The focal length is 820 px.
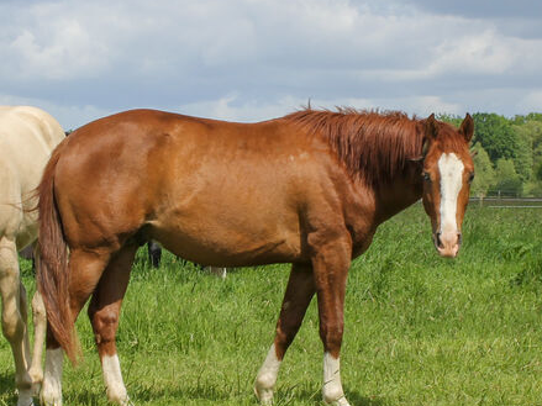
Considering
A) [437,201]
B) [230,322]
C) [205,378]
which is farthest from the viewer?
[230,322]

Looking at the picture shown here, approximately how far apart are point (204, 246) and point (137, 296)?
350cm

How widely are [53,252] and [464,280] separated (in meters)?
5.85

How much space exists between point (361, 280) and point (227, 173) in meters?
4.35

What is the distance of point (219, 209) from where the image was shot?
5.08 metres

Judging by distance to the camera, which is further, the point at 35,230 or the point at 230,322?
the point at 230,322

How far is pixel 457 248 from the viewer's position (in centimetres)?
482

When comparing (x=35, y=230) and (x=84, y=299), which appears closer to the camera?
(x=84, y=299)

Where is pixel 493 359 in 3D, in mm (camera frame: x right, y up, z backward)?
(1767, -1247, -6499)

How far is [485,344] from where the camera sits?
22.9ft

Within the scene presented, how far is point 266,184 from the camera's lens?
518 centimetres

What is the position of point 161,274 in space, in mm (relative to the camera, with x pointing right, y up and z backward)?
(-1344, -876, -9947)

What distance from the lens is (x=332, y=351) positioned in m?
5.35

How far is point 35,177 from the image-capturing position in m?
6.31

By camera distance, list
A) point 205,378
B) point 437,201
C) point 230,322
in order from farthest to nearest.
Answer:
point 230,322
point 205,378
point 437,201

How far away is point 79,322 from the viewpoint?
25.3ft

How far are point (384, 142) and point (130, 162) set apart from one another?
5.38 feet

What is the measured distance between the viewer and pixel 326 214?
522cm

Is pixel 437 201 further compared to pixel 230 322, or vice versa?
pixel 230 322

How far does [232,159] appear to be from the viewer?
17.0 ft

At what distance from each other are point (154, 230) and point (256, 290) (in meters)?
3.96

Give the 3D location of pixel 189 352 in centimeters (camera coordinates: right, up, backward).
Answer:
(-70, -128, -695)

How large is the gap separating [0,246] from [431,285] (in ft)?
17.0
